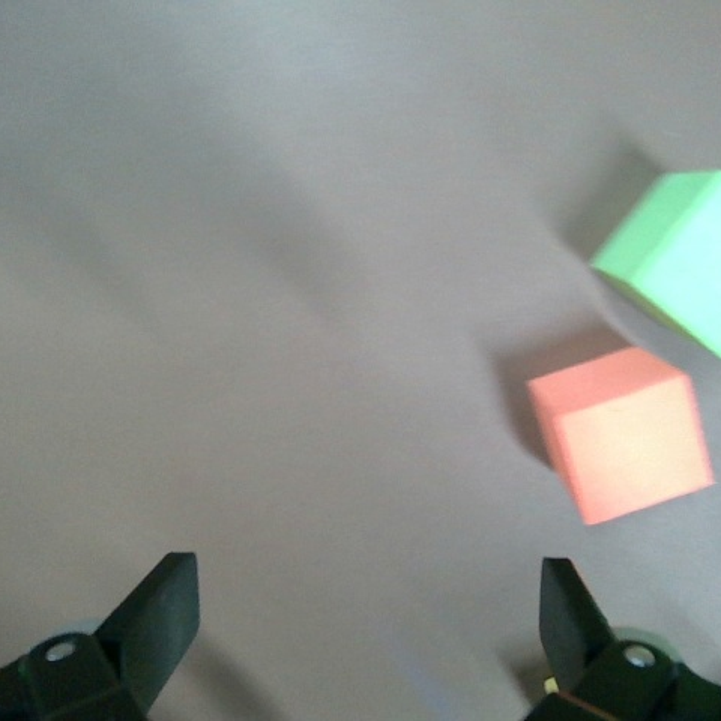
alignment move for the block at column 705, row 254?
(A) right by 5.5 inches; down by 4.1 inches (B) left by 5.5 inches; down by 4.1 inches (C) right by 5.5 inches; up by 4.1 inches (D) left by 5.5 inches; up by 4.1 inches
=> (C) right by 5.5 inches; up by 4.1 inches
If I'm looking through this camera, how far away is the block at column 705, row 254?
(A) 6.7 inches (B) 9.9 inches
=> (B) 9.9 inches
